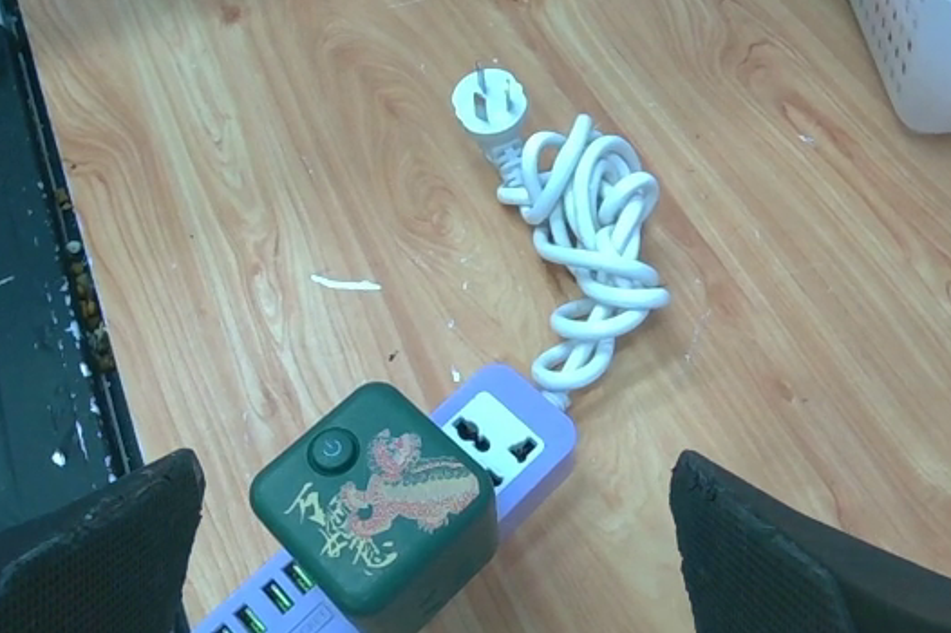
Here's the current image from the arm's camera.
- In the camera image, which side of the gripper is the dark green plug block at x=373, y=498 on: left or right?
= left
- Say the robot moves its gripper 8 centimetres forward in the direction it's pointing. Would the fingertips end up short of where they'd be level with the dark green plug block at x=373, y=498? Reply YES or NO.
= NO
